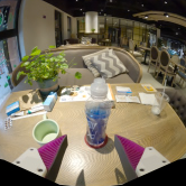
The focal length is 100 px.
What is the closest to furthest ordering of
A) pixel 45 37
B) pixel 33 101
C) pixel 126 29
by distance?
pixel 33 101
pixel 45 37
pixel 126 29

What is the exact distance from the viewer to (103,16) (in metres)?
4.52

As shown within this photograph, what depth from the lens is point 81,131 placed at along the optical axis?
373 mm

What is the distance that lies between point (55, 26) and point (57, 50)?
108.75 inches

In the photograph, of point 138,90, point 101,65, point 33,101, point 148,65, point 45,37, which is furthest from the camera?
point 148,65

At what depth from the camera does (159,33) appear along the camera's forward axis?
4108mm

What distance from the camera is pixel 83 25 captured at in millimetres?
5082

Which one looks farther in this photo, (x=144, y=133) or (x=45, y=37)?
(x=45, y=37)

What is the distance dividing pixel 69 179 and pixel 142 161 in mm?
277

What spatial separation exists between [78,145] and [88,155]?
0.182 feet

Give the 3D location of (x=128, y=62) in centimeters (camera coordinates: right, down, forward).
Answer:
(51.9, -46.1, 133.3)

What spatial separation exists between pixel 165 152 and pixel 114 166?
0.761 feet

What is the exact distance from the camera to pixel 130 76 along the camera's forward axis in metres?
1.30

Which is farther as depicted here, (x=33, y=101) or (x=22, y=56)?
(x=22, y=56)

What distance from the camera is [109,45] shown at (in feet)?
17.04

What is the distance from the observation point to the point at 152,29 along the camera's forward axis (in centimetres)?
448.9

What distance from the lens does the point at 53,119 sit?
0.42m

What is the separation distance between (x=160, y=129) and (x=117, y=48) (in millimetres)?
1405

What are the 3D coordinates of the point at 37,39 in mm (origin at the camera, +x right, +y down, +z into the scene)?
(-1318, -1311, 1806)

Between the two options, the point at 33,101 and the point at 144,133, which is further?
the point at 33,101

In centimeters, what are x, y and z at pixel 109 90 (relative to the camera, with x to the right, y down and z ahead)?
(8.9, -1.6, 53.5)

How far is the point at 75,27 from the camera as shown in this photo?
509.1cm

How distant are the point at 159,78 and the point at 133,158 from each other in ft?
11.09
